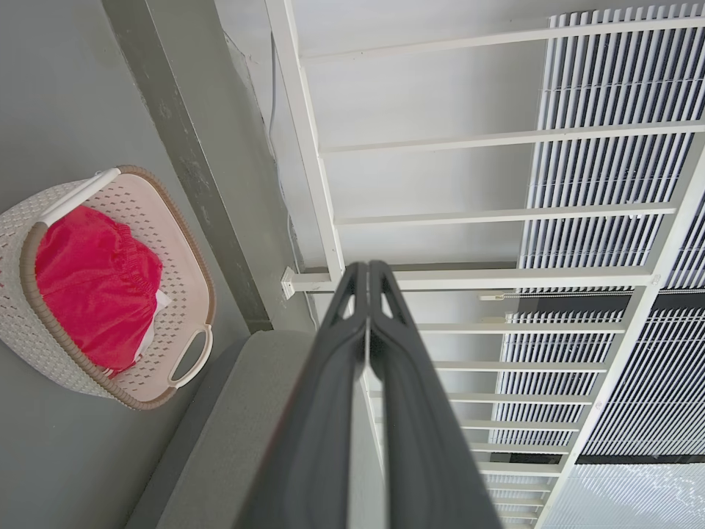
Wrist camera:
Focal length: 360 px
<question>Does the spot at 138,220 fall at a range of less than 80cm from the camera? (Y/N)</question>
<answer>Y</answer>
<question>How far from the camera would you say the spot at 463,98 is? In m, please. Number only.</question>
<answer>0.883</answer>
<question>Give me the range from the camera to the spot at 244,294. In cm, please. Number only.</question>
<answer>91.5</answer>
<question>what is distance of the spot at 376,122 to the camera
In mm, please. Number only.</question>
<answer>973</answer>
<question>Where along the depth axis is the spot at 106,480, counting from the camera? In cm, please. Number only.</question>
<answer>53.1</answer>
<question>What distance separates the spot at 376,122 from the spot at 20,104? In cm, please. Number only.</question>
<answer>75.4</answer>
